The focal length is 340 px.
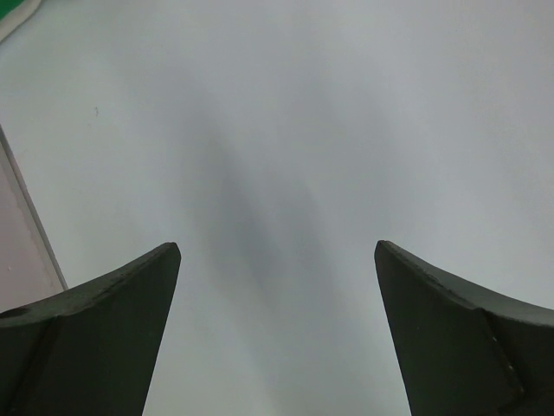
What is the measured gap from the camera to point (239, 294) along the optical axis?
0.852 ft

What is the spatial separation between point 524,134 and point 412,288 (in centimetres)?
15.5

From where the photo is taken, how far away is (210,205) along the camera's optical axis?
0.26 meters

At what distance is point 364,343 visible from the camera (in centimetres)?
23.8

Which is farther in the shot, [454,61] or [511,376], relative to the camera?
[454,61]

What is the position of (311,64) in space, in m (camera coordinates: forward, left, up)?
(0.228, -0.021, 0.099)

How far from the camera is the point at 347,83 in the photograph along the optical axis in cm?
22.3

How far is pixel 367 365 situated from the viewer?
0.24 meters

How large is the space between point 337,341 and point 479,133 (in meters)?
0.17

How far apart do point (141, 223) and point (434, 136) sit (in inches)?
9.00

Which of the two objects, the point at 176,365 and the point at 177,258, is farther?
the point at 176,365

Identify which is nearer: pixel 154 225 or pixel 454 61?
pixel 454 61

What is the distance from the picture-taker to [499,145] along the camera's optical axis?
20.5 cm

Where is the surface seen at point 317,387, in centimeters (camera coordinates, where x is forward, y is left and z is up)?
(25.1, -2.8, -13.2)

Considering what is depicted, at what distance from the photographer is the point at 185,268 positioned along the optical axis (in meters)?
0.27

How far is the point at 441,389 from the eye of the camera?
9.1 centimetres

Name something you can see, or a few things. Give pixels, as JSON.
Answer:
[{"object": "green t-shirt", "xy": [5, 5]}]

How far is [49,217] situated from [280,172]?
8.75 inches
